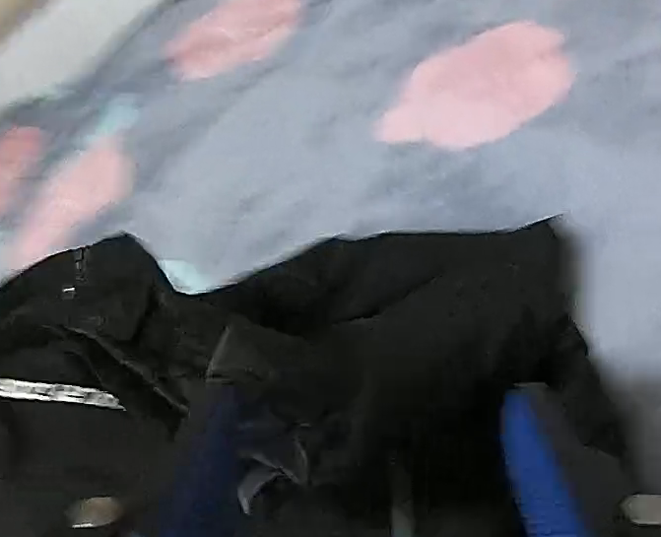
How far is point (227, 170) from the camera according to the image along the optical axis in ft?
1.781

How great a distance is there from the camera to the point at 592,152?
0.317 m

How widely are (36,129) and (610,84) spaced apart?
3.320 ft

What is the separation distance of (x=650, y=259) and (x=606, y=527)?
0.747ft

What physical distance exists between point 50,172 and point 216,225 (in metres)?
0.500

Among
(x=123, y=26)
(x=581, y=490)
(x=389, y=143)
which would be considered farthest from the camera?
(x=123, y=26)

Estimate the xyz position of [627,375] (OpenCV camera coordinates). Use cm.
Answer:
(12.8, 4.8, 23.9)

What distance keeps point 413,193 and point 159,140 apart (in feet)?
1.304

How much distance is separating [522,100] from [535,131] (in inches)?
1.26

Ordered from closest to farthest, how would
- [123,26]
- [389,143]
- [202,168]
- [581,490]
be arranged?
[581,490]
[389,143]
[202,168]
[123,26]

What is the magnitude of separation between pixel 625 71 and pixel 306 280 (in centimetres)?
23.5

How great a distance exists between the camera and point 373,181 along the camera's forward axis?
41.3 cm

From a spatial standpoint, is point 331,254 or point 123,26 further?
point 123,26

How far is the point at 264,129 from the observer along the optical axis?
0.548 meters

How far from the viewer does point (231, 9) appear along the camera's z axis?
2.498ft

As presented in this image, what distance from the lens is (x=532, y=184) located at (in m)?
0.329

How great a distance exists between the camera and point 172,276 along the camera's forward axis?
49.4cm

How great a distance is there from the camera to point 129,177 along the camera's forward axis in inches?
26.11

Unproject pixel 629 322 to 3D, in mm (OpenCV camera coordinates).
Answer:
(135, 26, 253)

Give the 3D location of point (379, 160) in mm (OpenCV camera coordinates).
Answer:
(34, -77, 425)

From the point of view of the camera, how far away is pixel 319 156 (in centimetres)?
47.0

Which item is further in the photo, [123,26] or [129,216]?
[123,26]

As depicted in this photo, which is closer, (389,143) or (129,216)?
(389,143)
